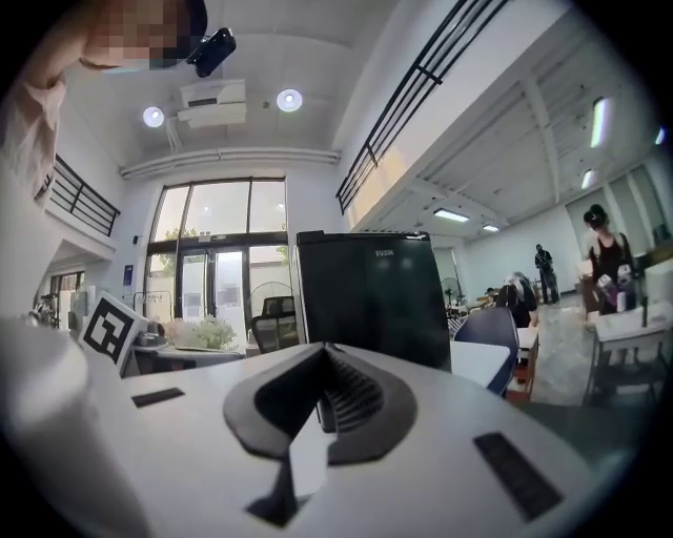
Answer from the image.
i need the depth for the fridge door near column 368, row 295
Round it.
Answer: 0.3 m
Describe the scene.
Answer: A fisheye view shows a bright, high-ceilinged indoor workspace with tall windows, railings above and ceiling lights. A dark, box-shaped appliance stands in the middle, with chairs and tables around it. Several people are in the room, including one close to the camera at the upper left whose face is blurred.
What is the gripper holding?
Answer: Nothing that can be seen
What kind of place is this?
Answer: A large indoor workspace
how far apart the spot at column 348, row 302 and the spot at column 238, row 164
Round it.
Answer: 4.7 m
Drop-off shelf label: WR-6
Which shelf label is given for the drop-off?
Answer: WR-6
